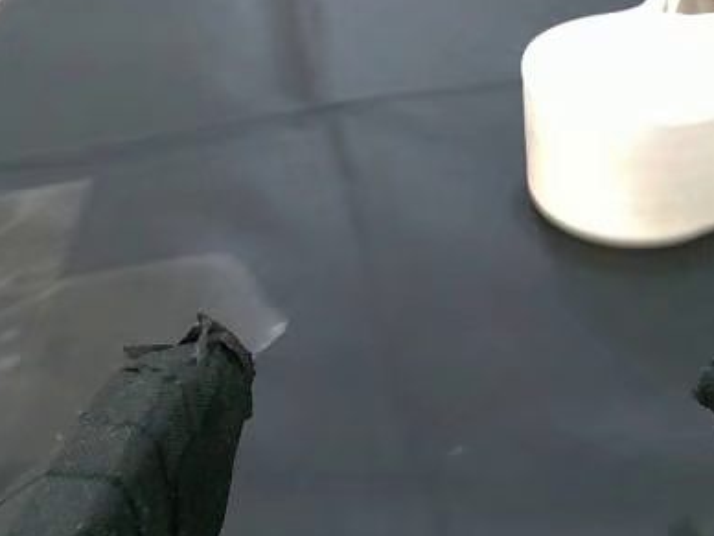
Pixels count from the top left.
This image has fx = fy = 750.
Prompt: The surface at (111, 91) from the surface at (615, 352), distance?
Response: about 22.5 cm

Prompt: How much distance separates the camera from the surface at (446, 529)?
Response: about 13.3 cm

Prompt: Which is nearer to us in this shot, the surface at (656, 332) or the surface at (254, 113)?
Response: the surface at (656, 332)

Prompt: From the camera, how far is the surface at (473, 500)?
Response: about 13.7 cm

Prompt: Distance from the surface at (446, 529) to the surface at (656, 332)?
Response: about 6.8 cm

